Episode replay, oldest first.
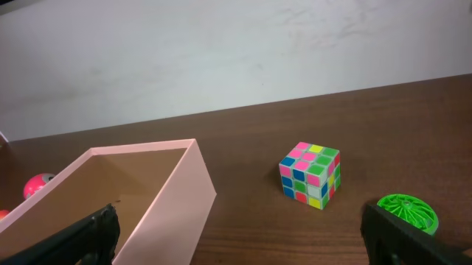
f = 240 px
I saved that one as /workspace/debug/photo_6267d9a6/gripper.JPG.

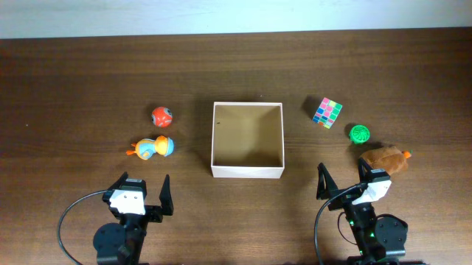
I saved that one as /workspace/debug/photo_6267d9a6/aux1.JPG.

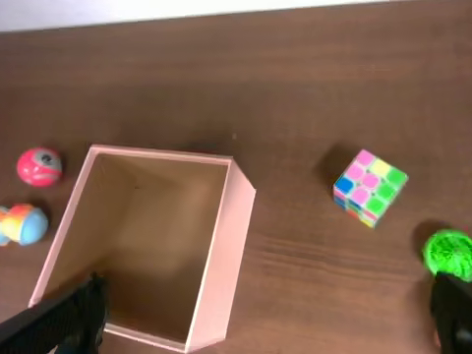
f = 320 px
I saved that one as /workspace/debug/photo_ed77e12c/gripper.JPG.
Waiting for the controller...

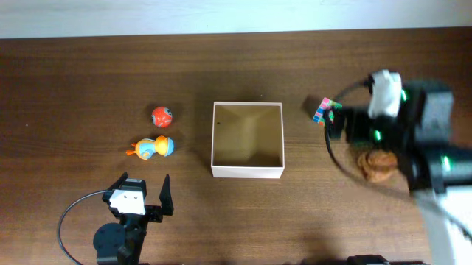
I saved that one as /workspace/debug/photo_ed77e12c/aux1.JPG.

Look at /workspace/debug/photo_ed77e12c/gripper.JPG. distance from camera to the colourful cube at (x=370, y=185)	0.331 m
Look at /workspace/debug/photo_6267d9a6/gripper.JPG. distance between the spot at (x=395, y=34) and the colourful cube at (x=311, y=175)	0.427 m
